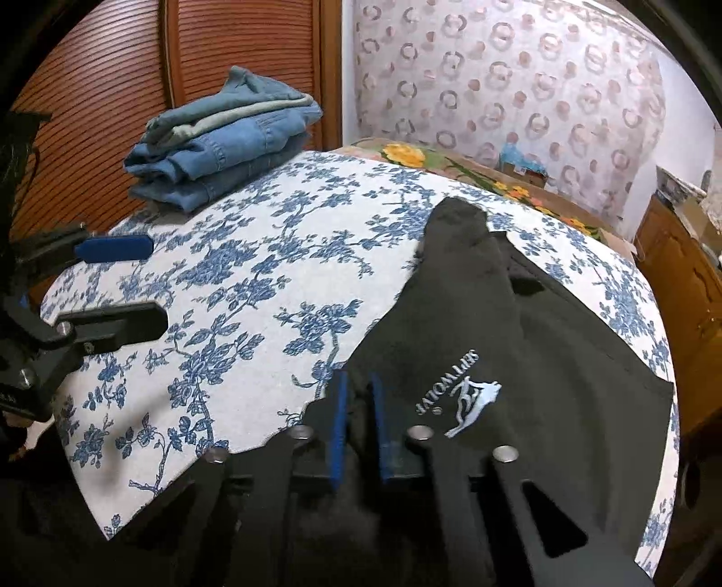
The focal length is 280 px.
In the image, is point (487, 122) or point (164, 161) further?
point (487, 122)

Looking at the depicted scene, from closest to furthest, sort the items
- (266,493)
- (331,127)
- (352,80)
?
(266,493)
(331,127)
(352,80)

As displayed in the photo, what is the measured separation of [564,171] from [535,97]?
0.52 metres

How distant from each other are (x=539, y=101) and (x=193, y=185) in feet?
6.43

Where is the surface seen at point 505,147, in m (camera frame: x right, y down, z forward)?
(0.972, -1.071, 1.459)

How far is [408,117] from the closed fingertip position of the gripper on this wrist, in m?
2.13

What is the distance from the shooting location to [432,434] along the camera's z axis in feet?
0.24

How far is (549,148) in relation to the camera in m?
1.29

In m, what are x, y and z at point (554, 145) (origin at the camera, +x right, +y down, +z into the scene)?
(1.259, -1.054, 1.254)

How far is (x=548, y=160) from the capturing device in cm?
133.5

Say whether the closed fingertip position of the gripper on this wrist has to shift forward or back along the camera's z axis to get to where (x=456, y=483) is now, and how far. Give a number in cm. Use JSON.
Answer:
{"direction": "back", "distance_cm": 7.6}

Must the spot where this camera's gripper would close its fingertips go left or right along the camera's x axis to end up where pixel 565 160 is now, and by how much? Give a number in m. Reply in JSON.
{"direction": "right", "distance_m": 1.335}

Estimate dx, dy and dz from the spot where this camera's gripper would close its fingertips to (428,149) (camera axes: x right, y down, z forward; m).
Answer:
(0.341, -0.815, 1.058)

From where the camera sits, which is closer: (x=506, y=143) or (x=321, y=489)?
(x=321, y=489)

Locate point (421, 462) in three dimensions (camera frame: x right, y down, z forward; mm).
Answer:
(17, 40, 66)

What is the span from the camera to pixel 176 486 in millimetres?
46

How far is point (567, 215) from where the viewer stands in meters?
0.85

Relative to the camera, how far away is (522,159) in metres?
1.38

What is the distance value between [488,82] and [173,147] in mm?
1920

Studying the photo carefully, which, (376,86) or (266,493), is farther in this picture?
(376,86)

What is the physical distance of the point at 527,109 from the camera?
1.21 m

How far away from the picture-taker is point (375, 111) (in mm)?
1765

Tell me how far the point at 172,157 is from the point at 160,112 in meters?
0.64

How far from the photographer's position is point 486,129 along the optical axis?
1453 mm

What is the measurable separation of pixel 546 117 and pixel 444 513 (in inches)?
80.63

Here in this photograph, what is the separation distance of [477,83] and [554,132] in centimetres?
58.3

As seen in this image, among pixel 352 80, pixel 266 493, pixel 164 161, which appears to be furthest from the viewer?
pixel 352 80
